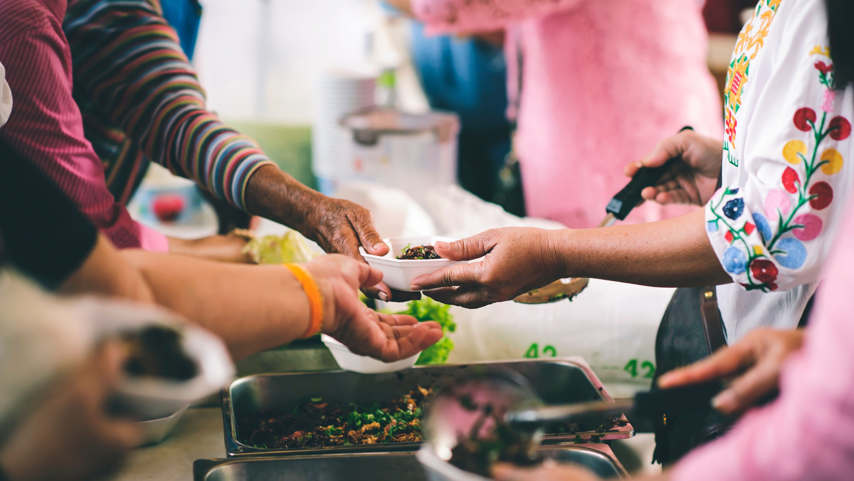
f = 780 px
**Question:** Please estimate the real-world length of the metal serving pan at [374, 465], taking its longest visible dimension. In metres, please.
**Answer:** 0.498

